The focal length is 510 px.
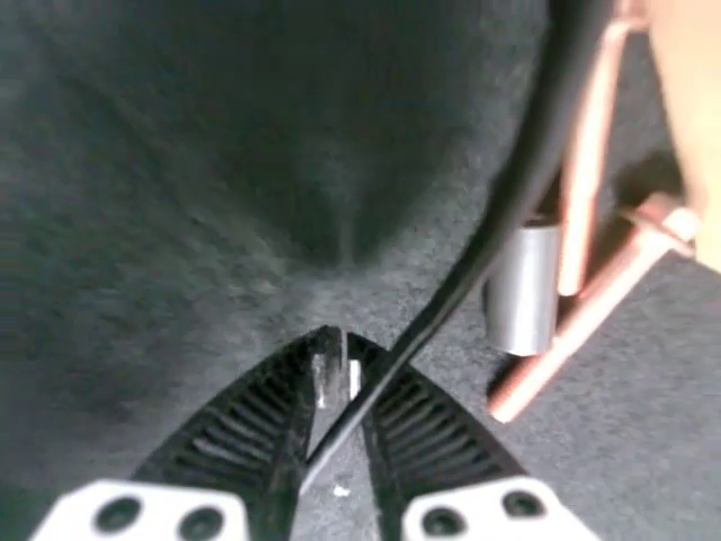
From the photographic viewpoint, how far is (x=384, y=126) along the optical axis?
123 mm

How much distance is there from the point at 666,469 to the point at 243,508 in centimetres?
14.8

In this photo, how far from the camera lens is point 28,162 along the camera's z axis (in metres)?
0.12

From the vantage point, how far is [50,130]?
118 millimetres

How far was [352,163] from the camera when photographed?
12.6cm

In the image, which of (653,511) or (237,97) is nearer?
(237,97)

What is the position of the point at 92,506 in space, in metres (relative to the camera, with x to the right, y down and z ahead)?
(-0.040, 0.034, 0.073)

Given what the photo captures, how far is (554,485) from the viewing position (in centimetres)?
16.3

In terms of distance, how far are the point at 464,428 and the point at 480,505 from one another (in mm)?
19

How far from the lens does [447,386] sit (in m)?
0.15

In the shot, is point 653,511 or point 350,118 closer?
point 350,118

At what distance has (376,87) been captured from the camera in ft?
0.40

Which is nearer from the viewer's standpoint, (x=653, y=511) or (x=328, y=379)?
(x=328, y=379)

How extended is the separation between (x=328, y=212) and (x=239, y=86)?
0.118ft

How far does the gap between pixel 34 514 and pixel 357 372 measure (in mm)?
117

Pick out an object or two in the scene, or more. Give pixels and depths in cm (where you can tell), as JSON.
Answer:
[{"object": "black cable", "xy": [473, 272]}, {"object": "sleeve", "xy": [521, 287], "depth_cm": 12.6}]

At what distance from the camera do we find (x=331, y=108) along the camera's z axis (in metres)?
0.12

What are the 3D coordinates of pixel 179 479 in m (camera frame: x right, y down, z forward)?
(-0.031, 0.033, 0.082)
